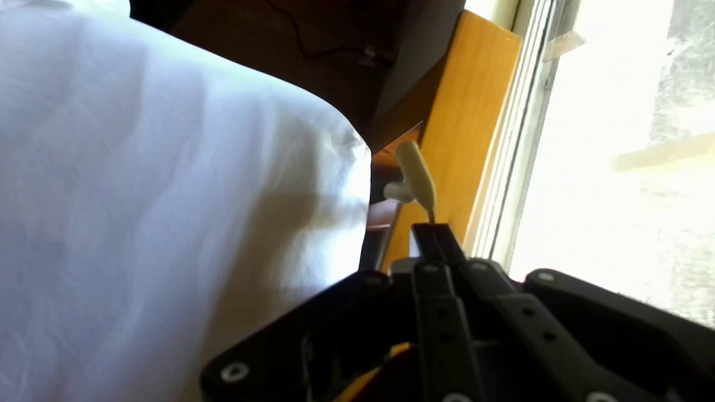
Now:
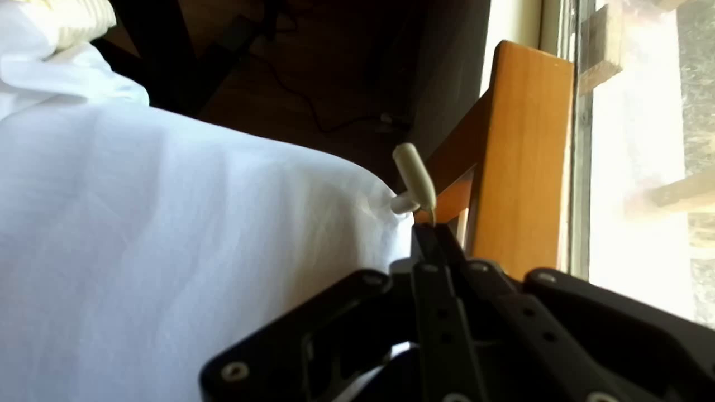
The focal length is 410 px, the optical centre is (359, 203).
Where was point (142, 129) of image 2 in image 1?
[125, 41]
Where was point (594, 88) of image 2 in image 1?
[561, 55]
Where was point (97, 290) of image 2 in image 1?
[82, 187]
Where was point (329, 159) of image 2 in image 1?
[302, 95]
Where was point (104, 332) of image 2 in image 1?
[88, 224]
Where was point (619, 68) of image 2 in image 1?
[583, 40]
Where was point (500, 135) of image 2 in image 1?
[446, 98]
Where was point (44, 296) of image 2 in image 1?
[34, 187]
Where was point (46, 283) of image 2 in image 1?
[35, 176]
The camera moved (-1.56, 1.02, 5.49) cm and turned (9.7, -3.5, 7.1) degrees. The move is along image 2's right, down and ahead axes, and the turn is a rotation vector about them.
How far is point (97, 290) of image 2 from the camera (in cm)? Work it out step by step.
In image 1: (82, 187)
Lens distortion: small
With the camera's turn undone = (82, 187) rotated by (-9.7, 3.5, -7.1) degrees = (118, 288)
Disparity in x = 118 − 97 = 21 px
Pixels from centre = 118 − 359 = -241 px
Depth = (focal length × move right − pixels from centre × move ahead) / disparity = (410 × (-1.56) − (-241) × 5.49) / 21 = (-639.6 − (-1323.09)) / 21 = 683.49 / 21 = 32.5 cm
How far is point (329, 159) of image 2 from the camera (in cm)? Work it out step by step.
In image 1: (302, 95)
Lens distortion: small
With the camera's turn undone = (302, 95) rotated by (-9.7, 3.5, -7.1) degrees = (320, 173)
Disparity in y = 173 − 159 = 14 px
Pixels from centre = 173 − 203 = -30 px
Depth = (focal length × move down − pixels from centre × move ahead) / disparity = (410 × 1.02 − (-30) × 5.49) / 14 = (418.2 − (-164.7)) / 14 = 582.9 / 14 = 41.6 cm
